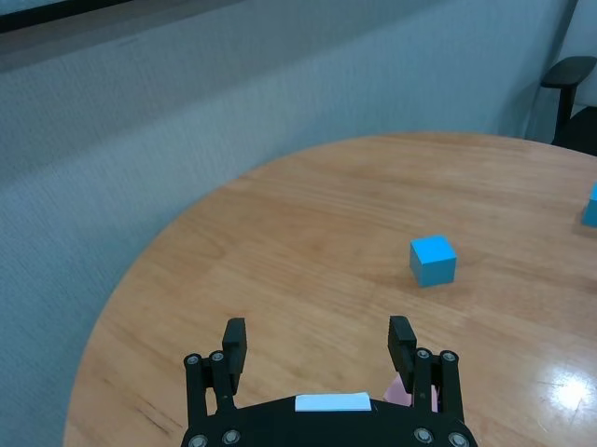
Nearer to camera: pixel (x=457, y=309), or the pink block seen at (x=396, y=394)?
=> The pink block seen at (x=396, y=394)
Nearer to camera: pixel (x=232, y=361), or pixel (x=367, y=321)?
=> Pixel (x=232, y=361)
Nearer to camera: pixel (x=326, y=406), or pixel (x=206, y=244)?
=> Pixel (x=326, y=406)
